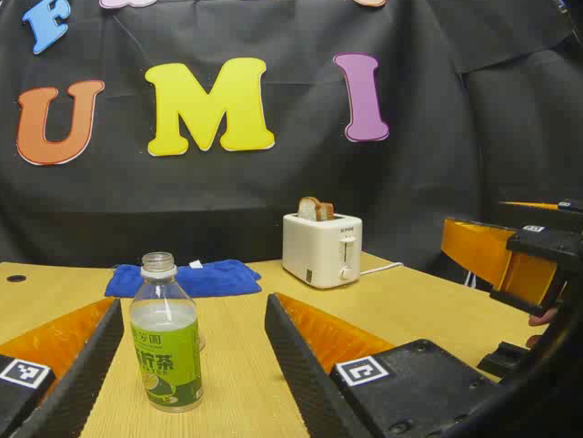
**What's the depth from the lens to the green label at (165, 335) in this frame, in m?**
I'd estimate 0.182 metres.

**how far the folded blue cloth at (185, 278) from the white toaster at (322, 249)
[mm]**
About 296 millimetres apart.

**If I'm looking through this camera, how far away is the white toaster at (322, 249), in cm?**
Estimated at 55.9 centimetres.

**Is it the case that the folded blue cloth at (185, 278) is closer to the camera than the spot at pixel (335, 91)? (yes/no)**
yes

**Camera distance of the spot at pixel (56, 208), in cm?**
Approximately 56.0 centimetres.

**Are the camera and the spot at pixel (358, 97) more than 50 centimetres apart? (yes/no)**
yes

